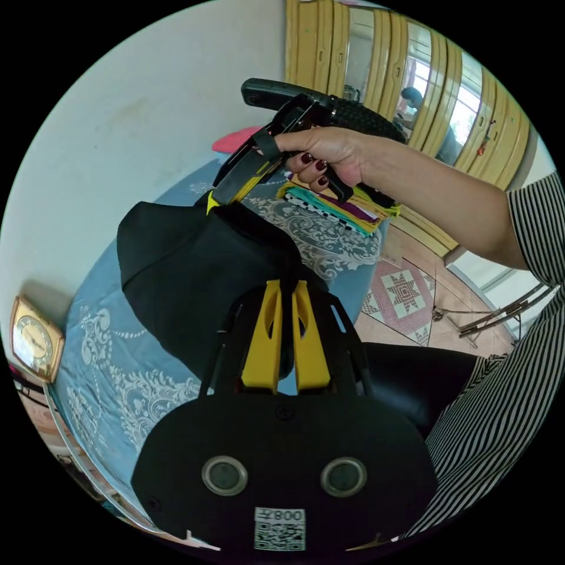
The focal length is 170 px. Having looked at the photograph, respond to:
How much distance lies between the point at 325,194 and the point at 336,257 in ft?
0.724

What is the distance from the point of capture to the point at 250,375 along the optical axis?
6.5 cm

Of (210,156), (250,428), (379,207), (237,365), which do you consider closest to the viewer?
(250,428)

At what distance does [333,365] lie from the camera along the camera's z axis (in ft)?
0.220

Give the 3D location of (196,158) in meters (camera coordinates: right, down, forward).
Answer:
(-0.509, -0.758, 0.700)

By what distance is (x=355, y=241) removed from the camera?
0.524 meters

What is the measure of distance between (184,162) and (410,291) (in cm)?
185.6

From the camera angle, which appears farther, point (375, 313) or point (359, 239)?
point (375, 313)

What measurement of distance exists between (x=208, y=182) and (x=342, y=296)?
0.802 metres

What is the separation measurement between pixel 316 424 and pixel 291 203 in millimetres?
667

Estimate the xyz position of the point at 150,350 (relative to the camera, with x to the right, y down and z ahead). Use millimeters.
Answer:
(-389, 181, 367)

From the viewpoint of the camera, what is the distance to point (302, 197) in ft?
1.834

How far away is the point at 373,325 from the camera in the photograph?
41.32 inches

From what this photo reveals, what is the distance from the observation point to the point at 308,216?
57.1 cm

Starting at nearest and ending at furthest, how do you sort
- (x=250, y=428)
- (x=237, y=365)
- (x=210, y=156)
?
(x=250, y=428) < (x=237, y=365) < (x=210, y=156)

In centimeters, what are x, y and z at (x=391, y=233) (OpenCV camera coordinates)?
(108.3, -54.8, 140.7)

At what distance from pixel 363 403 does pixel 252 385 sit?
4.5 cm

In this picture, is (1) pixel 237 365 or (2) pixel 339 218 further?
(2) pixel 339 218

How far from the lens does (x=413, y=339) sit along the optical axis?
3.281 feet

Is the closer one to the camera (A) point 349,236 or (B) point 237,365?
(B) point 237,365

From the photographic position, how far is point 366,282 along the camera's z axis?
0.470m

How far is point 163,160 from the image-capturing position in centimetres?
56.0

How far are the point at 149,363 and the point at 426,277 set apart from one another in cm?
198.2
